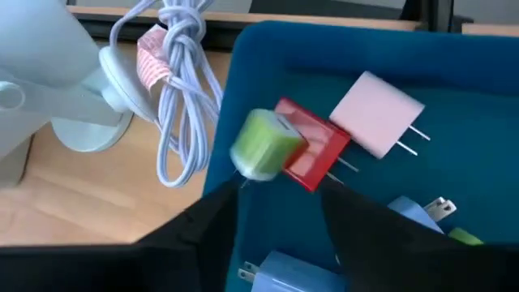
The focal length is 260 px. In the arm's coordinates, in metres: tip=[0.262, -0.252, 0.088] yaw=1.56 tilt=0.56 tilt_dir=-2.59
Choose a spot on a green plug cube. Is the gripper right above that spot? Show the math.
Green plug cube: at (268, 145)
Spot straight below the gripper: (307, 183)
Gap right in the picture: about -0.014 m
Gap up in the picture: about 0.022 m
Picture right, in the arm's axes = (cos(yaw), sin(yaw)) = (cos(1.56), sin(1.56)) = (0.011, 1.000)
Picture up, in the arm's axes = (-sin(yaw), cos(yaw)) = (-1.000, 0.011)
Move = gap right * picture right + gap up * picture up = -0.014 * (0.011, 1.000) + 0.022 * (-1.000, 0.011) = (-0.022, -0.014) m
Target = tip + move = (0.262, -0.252) + (-0.022, -0.014) = (0.240, -0.266) m
Distance to move = sqrt((-0.022)^2 + (-0.014)^2) = 0.026 m
Lined up (within 0.02 m)? 0.026 >= 0.02, so no
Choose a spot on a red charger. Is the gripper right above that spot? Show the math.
Red charger: at (315, 154)
Spot straight below the gripper: (307, 183)
Gap right in the picture: about 0.006 m
Gap up in the picture: about 0.019 m
Picture right, in the arm's axes = (cos(yaw), sin(yaw)) = (cos(1.56), sin(1.56)) = (0.011, 1.000)
Picture up, in the arm's axes = (-sin(yaw), cos(yaw)) = (-1.000, 0.011)
Move = gap right * picture right + gap up * picture up = 0.006 * (0.011, 1.000) + 0.019 * (-1.000, 0.011) = (-0.019, 0.006) m
Target = tip + move = (0.262, -0.252) + (-0.019, 0.006) = (0.243, -0.246) m
Distance to move = sqrt((-0.019)^2 + 0.006^2) = 0.01992 m
Lined up (within 0.02 m)? 0.01992 < 0.02, so yes
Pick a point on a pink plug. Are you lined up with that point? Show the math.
Pink plug: at (377, 109)
Spot straight below the gripper: (307, 183)
Gap right in the picture: about 0.045 m
Gap up in the picture: about 0.045 m
Picture right, in the arm's axes = (cos(yaw), sin(yaw)) = (cos(1.56), sin(1.56)) = (0.011, 1.000)
Picture up, in the arm's axes = (-sin(yaw), cos(yaw)) = (-1.000, 0.011)
Move = gap right * picture right + gap up * picture up = 0.045 * (0.011, 1.000) + 0.045 * (-1.000, 0.011) = (-0.045, 0.045) m
Target = tip + move = (0.262, -0.252) + (-0.045, 0.045) = (0.217, -0.207) m
Distance to move = sqrt((-0.045)^2 + 0.045^2) = 0.064 m
Lined up (within 0.02 m)? 0.064 >= 0.02, so no
